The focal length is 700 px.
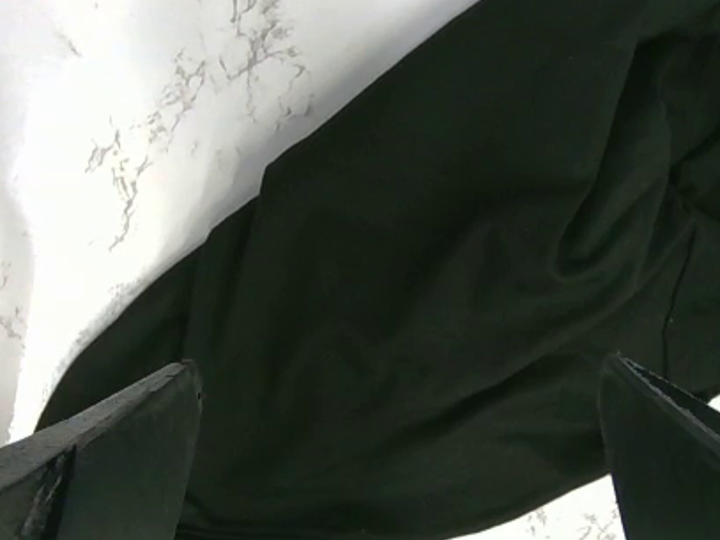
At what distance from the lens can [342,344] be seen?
277 millimetres

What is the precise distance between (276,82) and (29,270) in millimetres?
119

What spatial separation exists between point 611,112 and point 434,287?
0.099 m

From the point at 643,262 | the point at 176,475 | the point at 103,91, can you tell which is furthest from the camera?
the point at 643,262

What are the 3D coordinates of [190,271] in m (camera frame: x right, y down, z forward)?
(-0.066, 0.001, 0.276)

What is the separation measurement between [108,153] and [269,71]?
69mm

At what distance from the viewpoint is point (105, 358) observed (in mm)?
273

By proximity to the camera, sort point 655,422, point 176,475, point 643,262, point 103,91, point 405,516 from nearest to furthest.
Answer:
point 655,422
point 176,475
point 103,91
point 643,262
point 405,516

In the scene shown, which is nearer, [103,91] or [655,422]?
[655,422]

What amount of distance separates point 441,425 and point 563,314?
0.073 m

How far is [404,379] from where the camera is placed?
0.926ft

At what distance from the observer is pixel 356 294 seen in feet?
0.897

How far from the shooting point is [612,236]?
27.5cm

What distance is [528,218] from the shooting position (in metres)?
0.267

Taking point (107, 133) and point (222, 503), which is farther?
point (222, 503)

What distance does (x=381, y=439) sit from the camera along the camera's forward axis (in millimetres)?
296

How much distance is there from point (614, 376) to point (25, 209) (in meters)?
0.221

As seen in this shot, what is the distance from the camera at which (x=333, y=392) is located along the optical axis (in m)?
0.282

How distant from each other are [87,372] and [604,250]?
8.20 inches

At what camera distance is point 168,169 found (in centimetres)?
27.5

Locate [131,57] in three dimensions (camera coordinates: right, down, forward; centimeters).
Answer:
(-8.4, -7.9, 26.4)

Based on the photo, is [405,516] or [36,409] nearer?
[36,409]

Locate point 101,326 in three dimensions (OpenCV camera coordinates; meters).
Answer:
(-0.102, 0.023, 0.279)
